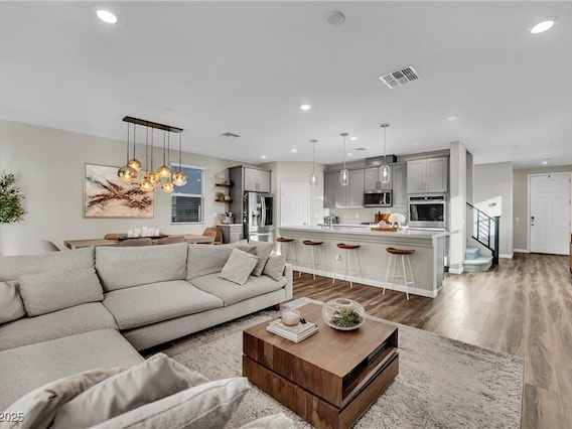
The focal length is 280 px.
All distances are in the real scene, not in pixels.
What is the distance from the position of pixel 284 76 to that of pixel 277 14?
0.91m

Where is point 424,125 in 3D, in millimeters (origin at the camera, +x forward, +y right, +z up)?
(4607, 2278, 1463)

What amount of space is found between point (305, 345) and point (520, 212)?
1011 cm

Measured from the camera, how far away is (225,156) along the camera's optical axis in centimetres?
728

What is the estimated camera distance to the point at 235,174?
24.7ft

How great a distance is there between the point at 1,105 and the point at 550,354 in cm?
700

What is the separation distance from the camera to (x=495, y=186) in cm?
809

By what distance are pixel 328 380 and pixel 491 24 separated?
281 centimetres

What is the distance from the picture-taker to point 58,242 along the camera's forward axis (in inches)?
197

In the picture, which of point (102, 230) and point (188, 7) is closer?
point (188, 7)

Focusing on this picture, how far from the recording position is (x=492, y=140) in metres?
5.46

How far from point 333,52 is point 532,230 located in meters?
9.57

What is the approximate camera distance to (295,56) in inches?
104

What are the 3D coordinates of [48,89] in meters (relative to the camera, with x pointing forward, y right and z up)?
(3.39, -2.82, 1.49)

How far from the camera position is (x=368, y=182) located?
24.7 ft

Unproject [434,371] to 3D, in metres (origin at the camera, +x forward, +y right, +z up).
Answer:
(2.26, 1.20, -1.26)

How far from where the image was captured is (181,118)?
4.38 m

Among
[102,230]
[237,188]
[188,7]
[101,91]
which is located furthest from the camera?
[237,188]

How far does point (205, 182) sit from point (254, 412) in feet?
19.7

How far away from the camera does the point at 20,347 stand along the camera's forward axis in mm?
1680

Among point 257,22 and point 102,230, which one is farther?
point 102,230

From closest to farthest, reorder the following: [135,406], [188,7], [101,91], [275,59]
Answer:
[135,406]
[188,7]
[275,59]
[101,91]

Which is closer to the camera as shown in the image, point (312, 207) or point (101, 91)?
point (101, 91)
